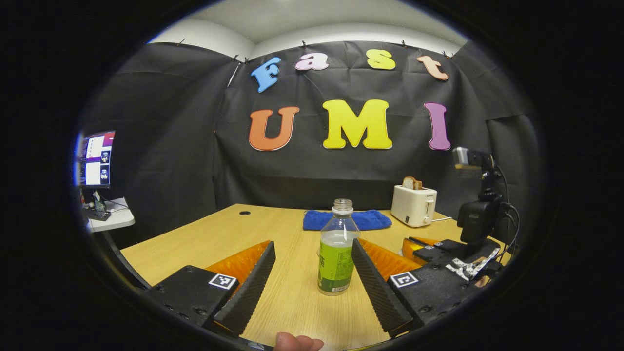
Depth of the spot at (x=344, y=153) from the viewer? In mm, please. Estimated at 696 mm.
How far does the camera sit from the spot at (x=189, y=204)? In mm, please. The depth is 647 mm.
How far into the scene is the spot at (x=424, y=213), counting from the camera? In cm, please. 43.2 cm from the camera.
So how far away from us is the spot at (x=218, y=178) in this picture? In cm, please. Looks like 80.4 cm.
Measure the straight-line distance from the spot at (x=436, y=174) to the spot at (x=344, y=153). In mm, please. The distance is about 509 mm.
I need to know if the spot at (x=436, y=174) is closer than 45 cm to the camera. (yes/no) no
